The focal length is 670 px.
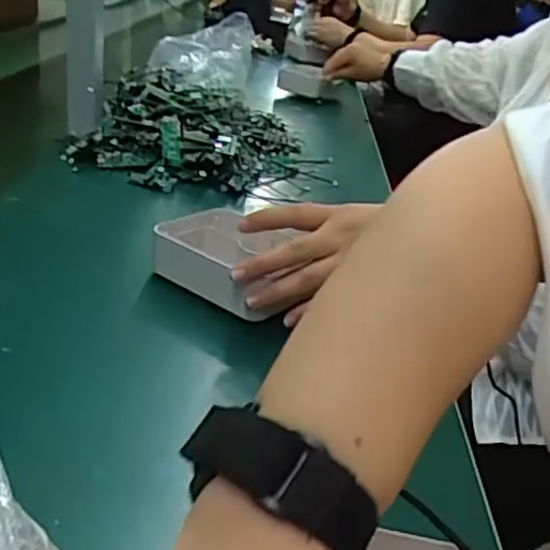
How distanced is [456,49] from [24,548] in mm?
1060

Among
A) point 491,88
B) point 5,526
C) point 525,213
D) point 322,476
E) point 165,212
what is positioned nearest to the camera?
point 322,476

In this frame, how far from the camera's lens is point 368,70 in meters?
1.246

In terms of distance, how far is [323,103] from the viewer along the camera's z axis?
1281 millimetres

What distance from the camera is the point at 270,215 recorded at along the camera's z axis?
51.1 centimetres

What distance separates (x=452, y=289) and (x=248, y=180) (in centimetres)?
54.6

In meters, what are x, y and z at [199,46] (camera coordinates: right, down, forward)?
(-0.125, -0.378, 1.110)

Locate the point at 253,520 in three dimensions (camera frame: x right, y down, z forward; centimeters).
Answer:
(-0.7, 7.3, 19.8)

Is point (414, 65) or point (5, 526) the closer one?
point (5, 526)

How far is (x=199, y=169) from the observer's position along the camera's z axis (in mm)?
783

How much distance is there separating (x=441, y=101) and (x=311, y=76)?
0.889ft

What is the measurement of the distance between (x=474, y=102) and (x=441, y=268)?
0.909 metres

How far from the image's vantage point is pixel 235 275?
0.499 meters

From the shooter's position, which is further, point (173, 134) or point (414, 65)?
point (414, 65)

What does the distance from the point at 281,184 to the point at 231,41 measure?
16.48 inches

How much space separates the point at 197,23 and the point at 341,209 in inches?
60.25

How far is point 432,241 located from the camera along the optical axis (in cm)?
27.0

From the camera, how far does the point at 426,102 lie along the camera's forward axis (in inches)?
48.85

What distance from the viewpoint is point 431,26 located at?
2004 mm

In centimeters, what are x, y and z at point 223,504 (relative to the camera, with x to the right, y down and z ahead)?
(-1.6, 7.0, 20.2)

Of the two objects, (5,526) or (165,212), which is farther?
(165,212)

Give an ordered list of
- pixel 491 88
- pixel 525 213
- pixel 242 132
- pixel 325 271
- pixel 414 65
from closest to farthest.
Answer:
pixel 525 213 → pixel 325 271 → pixel 242 132 → pixel 491 88 → pixel 414 65

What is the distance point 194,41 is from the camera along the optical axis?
1.100 metres
